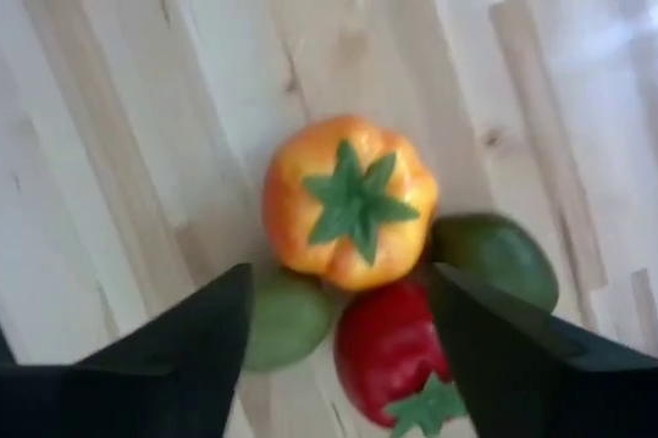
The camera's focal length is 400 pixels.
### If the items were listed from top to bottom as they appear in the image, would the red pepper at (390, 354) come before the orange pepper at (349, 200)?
no

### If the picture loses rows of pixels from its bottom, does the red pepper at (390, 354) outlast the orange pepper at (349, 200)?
no

